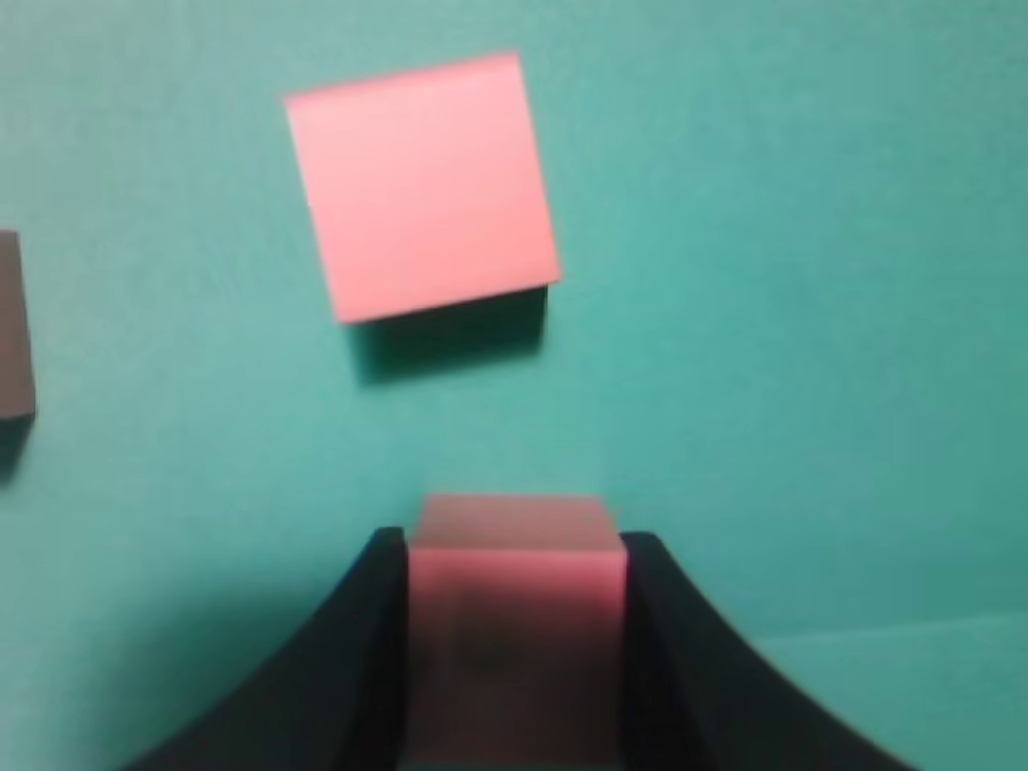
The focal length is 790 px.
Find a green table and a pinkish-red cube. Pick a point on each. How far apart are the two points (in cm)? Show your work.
Green table: at (802, 320), depth ≈ 13.0 cm
Pinkish-red cube: at (514, 627), depth ≈ 10.5 cm
Offset across the image ≈ 6.3 cm
Depth offset = 13.0 − 10.5 = 2.5 cm
Distance = √(offset across the image² + depth offset²) = √(6.3² + 2.5²) = 6.8 cm
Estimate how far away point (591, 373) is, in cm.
13.0
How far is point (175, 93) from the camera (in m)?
0.12
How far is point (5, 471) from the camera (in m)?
0.13
